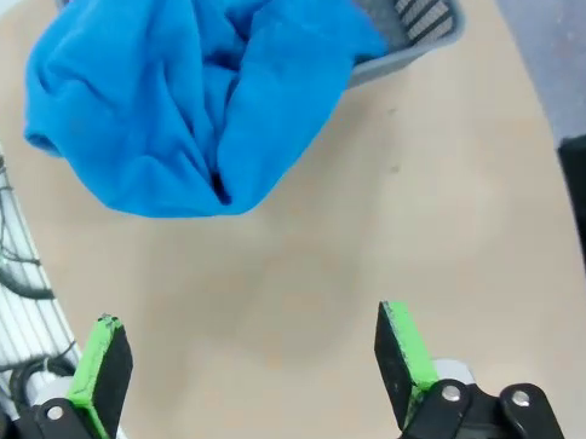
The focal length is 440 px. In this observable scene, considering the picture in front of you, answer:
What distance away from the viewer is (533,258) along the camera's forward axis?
1.457 feet

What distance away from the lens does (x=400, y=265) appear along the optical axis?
448 mm

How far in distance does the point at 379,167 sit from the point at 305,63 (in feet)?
0.575

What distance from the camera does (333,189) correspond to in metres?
0.443

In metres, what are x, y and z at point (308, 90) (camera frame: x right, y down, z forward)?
(0.011, -0.085, 0.281)

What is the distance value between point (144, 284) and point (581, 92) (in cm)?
150.0

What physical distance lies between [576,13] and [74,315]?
1.715m

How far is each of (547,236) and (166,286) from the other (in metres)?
0.426

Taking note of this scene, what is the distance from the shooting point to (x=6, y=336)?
61.3cm

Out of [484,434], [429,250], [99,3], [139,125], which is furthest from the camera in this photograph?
[429,250]

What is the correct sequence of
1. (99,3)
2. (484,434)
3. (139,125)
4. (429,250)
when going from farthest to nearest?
(429,250) → (139,125) → (99,3) → (484,434)

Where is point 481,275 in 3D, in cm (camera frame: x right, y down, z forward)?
(20.4, 5.9, 44.7)

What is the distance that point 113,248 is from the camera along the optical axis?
45.4 centimetres

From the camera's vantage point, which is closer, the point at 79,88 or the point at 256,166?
the point at 79,88

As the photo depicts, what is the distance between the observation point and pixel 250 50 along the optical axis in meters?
0.310

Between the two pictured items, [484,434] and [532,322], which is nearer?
[484,434]

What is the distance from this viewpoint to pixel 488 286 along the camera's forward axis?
1.470 feet

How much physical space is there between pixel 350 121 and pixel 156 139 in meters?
0.228

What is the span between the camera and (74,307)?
462 millimetres

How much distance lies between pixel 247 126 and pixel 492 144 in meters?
0.291

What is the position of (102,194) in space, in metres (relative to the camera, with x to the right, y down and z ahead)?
(-0.114, -0.016, 0.249)

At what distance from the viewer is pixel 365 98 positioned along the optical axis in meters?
0.434

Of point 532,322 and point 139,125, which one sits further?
point 532,322
